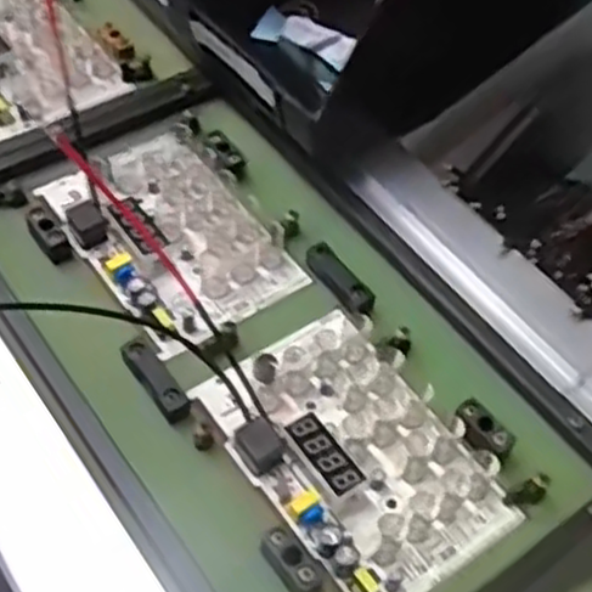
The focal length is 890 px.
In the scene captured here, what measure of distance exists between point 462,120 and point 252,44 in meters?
0.140

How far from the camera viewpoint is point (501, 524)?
0.391 metres

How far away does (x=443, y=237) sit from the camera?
48.0 cm

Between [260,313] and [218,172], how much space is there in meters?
0.090

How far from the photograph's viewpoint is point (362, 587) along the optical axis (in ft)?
1.177

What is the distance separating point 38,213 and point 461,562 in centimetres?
27.2

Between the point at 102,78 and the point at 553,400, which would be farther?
the point at 102,78

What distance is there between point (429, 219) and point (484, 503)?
162 mm

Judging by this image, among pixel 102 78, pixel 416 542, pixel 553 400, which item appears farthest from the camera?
pixel 102 78

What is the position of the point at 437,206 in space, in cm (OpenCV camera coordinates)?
(7.8, -5.0, 49.3)

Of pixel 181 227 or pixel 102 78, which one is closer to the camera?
pixel 181 227

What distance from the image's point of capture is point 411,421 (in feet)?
1.350

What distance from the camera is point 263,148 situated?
508mm

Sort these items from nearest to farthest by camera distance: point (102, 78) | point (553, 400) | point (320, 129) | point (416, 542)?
point (416, 542) < point (553, 400) < point (320, 129) < point (102, 78)

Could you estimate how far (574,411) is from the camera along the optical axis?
1.394ft

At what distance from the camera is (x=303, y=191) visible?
1.601 ft

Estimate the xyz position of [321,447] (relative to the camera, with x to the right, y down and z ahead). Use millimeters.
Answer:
(11, 66, 387)

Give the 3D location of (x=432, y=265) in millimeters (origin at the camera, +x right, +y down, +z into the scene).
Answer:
(71, -16, 465)

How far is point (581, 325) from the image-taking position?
17.89 inches

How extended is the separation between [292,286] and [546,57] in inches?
9.41

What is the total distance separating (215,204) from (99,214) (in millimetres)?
62

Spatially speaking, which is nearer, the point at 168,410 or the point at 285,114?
the point at 168,410

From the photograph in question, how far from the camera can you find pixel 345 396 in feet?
1.380
